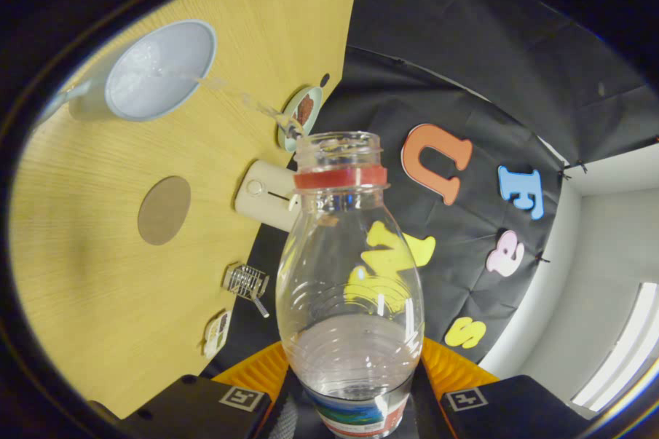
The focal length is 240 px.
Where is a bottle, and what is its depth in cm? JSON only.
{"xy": [346, 291], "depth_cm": 8.2}
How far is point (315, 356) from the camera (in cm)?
8.6
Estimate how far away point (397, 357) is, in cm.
8.7
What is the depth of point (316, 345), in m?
0.085
